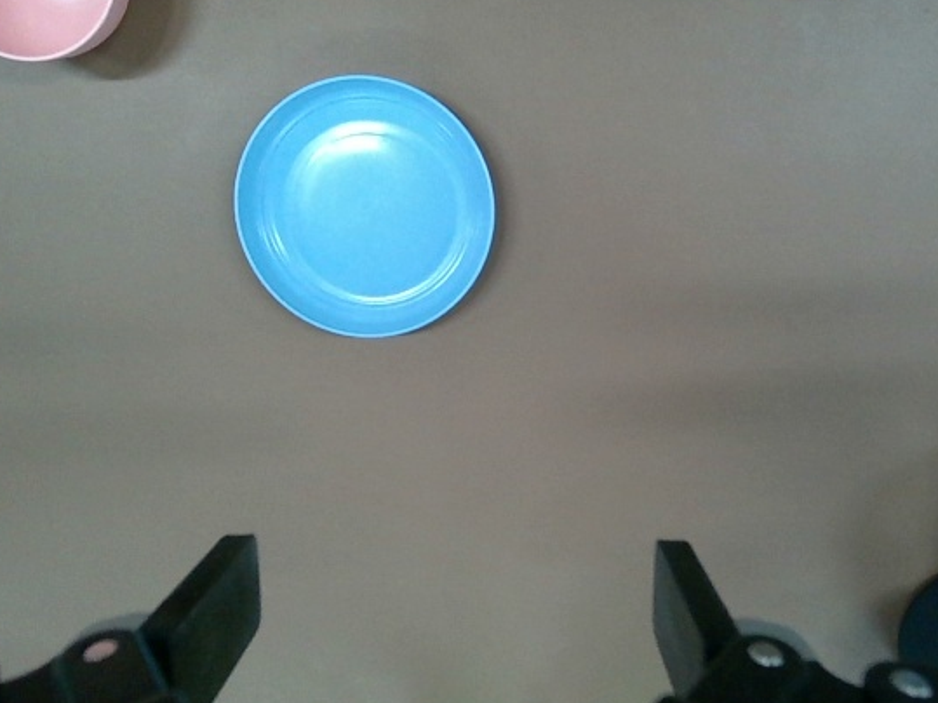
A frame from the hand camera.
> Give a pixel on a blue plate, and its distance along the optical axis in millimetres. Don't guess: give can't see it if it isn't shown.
x=366, y=206, 530mm
